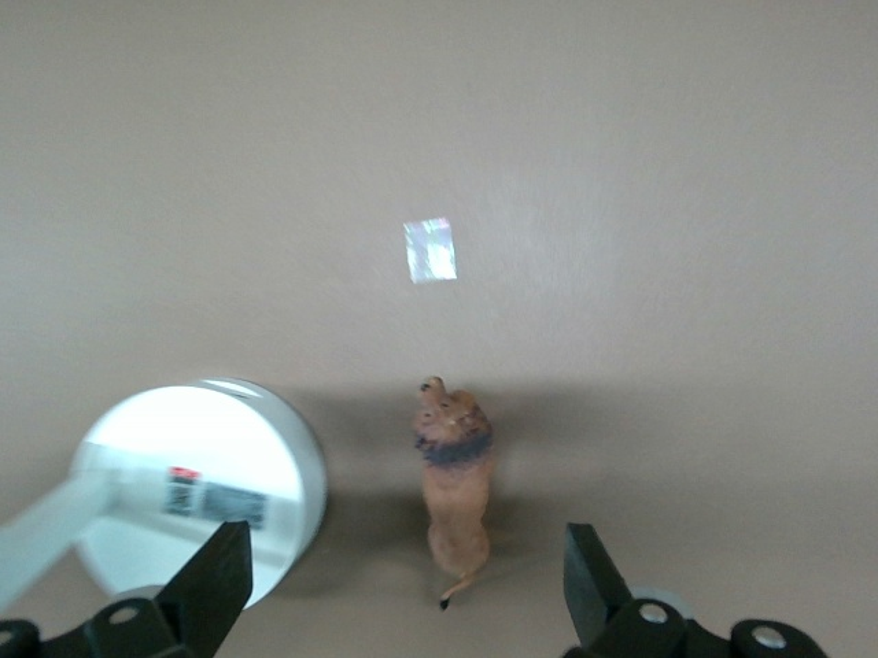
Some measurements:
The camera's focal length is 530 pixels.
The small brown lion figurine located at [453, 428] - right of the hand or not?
Yes
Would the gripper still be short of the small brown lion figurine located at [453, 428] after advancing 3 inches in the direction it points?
No
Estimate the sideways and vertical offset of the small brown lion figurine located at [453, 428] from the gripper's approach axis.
0.6 inches right, 0.8 inches up
